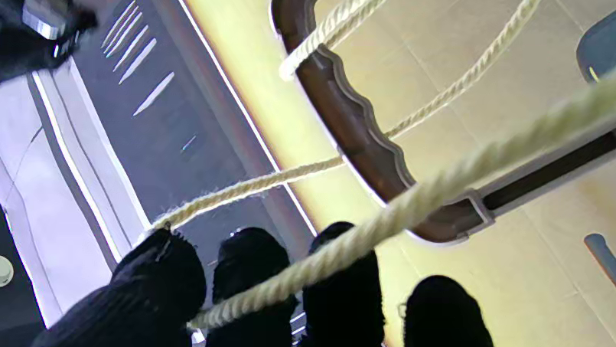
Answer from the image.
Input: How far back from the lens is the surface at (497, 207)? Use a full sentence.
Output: In camera coordinates, the surface at (497, 207) has a depth of 157 mm.
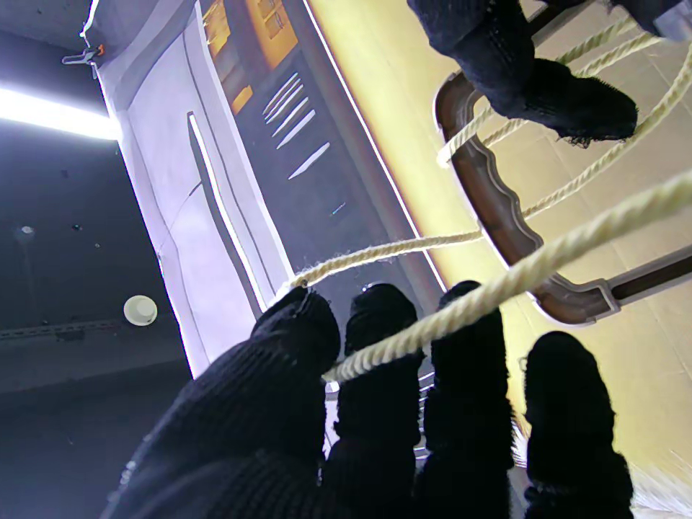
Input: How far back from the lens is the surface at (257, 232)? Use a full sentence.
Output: In camera coordinates, the surface at (257, 232) has a depth of 632 mm.
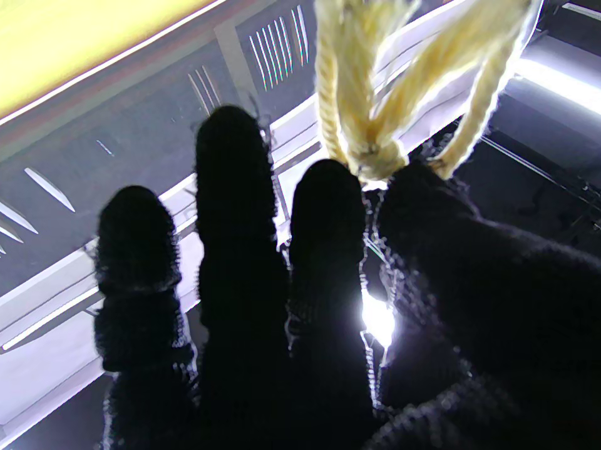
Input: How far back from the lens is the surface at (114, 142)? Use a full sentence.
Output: In camera coordinates, the surface at (114, 142) has a depth of 447 mm.
